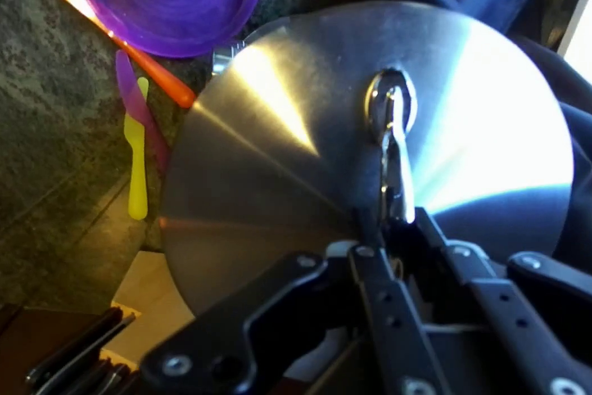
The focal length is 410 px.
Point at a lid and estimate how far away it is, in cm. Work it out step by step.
Position in the image: (274, 169)
Edge pixels: (166, 177), (561, 110)
Span in the image = √((561 - 166)² + (177 - 110)²) = 401 px
True span ≈ 16.5 cm
Distance from the camera = focal length · true span / span in the image = 410 · 16.5 / 401 = 16.9 cm
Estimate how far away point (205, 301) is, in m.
0.183
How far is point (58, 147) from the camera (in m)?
0.476
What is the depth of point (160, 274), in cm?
49.0
